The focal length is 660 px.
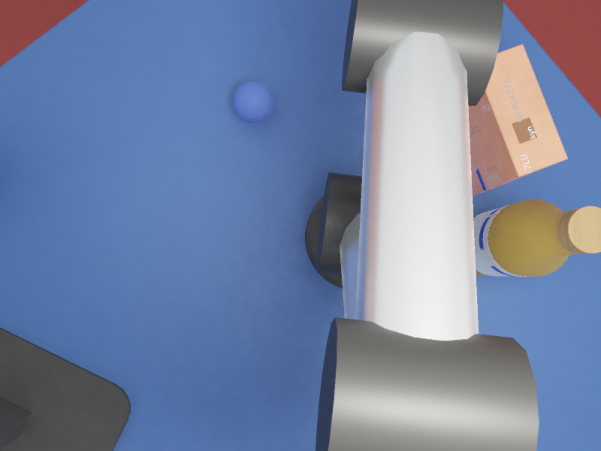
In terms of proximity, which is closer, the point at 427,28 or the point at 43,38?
the point at 427,28

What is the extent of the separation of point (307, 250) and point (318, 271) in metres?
0.114

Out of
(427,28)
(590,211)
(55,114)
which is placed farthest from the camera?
(55,114)

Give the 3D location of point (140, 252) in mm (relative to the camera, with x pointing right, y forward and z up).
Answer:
(-154, 639, -27)

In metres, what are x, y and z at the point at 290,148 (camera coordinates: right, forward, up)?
(-0.010, 0.651, 0.076)

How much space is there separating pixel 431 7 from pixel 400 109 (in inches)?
2.78

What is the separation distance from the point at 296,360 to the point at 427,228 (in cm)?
34.6

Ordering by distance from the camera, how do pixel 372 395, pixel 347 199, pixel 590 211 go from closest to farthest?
pixel 372 395 → pixel 590 211 → pixel 347 199

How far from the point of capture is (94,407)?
24.30 inches

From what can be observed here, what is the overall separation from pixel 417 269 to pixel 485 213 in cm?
29.2

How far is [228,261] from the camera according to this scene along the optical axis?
0.641m

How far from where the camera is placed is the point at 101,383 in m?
0.619

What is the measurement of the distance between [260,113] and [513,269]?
10.57 inches

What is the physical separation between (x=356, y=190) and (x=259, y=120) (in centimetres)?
18.1

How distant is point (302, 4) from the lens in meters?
0.661

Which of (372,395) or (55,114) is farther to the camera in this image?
(55,114)

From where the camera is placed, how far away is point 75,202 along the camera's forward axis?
0.640m

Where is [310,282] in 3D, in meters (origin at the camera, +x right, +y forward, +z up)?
(0.010, 0.642, -0.055)

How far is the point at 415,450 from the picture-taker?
10.60 inches

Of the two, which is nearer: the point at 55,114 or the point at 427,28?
the point at 427,28

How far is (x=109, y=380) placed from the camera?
24.77 inches

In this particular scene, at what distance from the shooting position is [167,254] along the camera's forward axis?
2.098 ft

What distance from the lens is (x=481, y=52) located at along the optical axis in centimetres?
38.7
